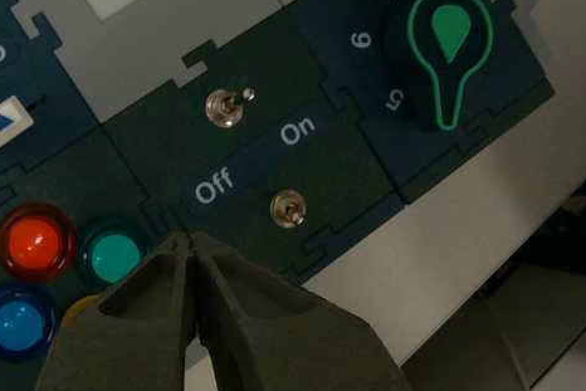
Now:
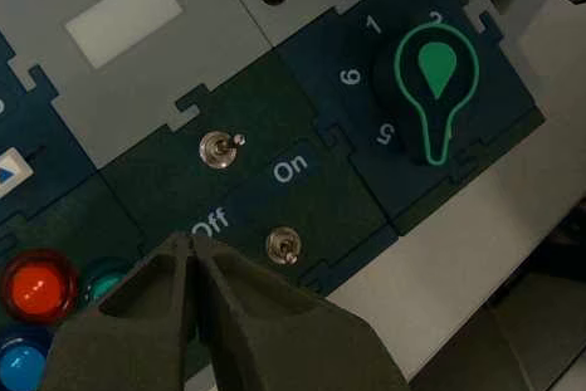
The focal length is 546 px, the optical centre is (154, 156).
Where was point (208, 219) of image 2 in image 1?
[212, 179]
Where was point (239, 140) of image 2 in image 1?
[248, 95]
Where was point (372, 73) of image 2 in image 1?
[383, 38]
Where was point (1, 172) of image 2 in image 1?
[1, 119]
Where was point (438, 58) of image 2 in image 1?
[451, 22]
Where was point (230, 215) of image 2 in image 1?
[235, 176]
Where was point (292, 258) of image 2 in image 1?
[298, 218]
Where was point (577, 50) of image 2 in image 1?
[583, 34]
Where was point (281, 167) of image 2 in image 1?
[288, 129]
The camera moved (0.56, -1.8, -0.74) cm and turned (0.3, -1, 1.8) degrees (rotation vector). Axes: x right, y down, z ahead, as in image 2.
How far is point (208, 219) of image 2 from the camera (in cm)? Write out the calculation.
Same point in image 1: (212, 179)
Lens distortion: small
Without the rotation = (212, 179) rotated by (-0.3, 1, -1.8) degrees = (222, 180)
Parallax in y = 180 - 219 = -39 px
Pixels from centre = 180 - 156 = 24 px
Depth = (focal length · move down - pixels from centre · move ahead) / parallax = (546 · (-1.8) - 24 · (-0.74)) / (-39) = (-982.8 - (-17.76)) / (-39) = -965.04 / (-39) = 24.7 cm
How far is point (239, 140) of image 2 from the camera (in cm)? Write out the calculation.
Same point in image 1: (248, 95)
Lens distortion: small
Without the rotation = (248, 95) rotated by (-0.3, 1, -1.8) degrees = (256, 95)
Parallax in y = 95 - 140 = -45 px
Pixels from centre = 95 - 156 = -61 px
Depth = (focal length · move down - pixels from centre · move ahead) / parallax = (546 · (-1.8) - (-61) · (-0.74)) / (-45) = (-982.8 - 45.14) / (-45) = -1027.94 / (-45) = 22.8 cm
